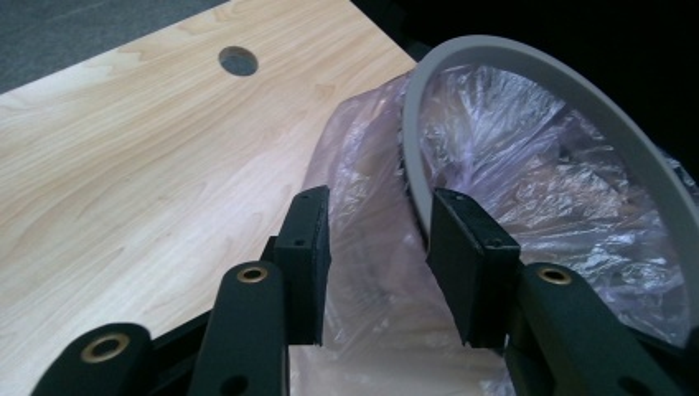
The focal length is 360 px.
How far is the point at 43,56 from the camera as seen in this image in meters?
1.02

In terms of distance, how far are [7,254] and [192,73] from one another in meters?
0.25

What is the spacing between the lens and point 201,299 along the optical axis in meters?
0.33

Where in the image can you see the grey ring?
[528,83]

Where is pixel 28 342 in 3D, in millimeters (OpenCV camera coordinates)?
(-247, 111, 274)

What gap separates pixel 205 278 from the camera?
0.34 m

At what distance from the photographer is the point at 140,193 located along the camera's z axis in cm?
34.8

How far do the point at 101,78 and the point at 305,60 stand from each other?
247 mm

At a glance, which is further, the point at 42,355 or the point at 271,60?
the point at 271,60

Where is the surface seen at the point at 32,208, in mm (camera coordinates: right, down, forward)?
(-277, 9, 309)

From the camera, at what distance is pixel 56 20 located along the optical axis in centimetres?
108.4

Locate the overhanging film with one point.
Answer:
(371, 215)

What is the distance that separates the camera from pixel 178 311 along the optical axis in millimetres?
320

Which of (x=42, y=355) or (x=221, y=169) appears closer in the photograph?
(x=42, y=355)

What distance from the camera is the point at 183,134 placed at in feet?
1.28

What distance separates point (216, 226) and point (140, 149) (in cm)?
11.2

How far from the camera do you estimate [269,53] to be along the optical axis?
1.582 ft

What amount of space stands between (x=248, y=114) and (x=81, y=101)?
16.6 centimetres

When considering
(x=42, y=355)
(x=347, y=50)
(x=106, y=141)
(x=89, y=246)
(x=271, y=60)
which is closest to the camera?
(x=42, y=355)
